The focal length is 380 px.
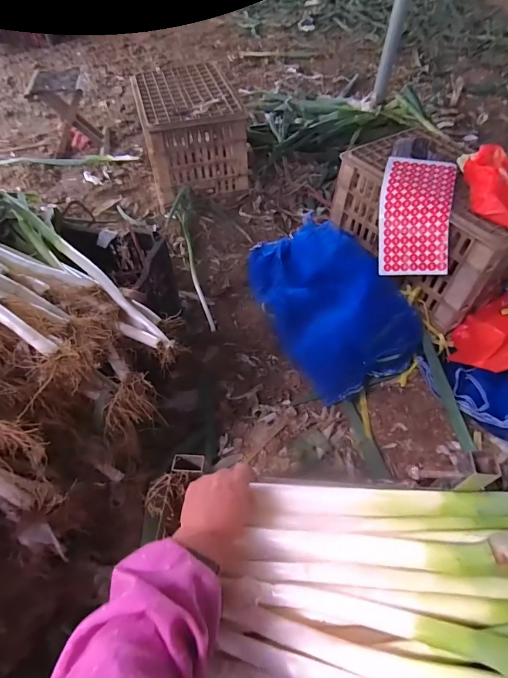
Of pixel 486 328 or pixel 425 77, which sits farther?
pixel 425 77

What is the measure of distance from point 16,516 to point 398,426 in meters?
0.75

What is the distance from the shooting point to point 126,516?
2.422ft

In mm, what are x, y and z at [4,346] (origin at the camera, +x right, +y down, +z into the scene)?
(-349, 10, 534)

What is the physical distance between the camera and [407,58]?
2284 millimetres

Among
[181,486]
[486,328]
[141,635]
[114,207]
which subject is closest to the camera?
[141,635]

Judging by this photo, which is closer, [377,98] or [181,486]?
[181,486]

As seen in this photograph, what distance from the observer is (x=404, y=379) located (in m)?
0.95

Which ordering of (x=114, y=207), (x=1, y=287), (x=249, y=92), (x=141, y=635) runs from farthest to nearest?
(x=249, y=92) → (x=114, y=207) → (x=1, y=287) → (x=141, y=635)

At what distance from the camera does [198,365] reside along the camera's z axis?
3.263 ft

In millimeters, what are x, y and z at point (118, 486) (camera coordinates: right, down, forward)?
(-260, 282, 733)

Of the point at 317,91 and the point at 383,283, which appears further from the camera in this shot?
the point at 317,91

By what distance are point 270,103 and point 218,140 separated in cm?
83.6

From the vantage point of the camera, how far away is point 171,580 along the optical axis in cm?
33.4

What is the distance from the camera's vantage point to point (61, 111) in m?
1.58

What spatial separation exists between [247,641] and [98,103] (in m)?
2.29

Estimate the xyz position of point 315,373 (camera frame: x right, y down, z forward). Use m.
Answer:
(0.152, 0.085, 0.949)

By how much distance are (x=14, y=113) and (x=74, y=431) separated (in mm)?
2008

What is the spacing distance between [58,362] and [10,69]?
253.0cm

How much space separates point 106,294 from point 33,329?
192mm

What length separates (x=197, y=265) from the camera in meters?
1.20

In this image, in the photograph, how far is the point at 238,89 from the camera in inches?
79.57

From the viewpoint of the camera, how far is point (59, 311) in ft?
2.08
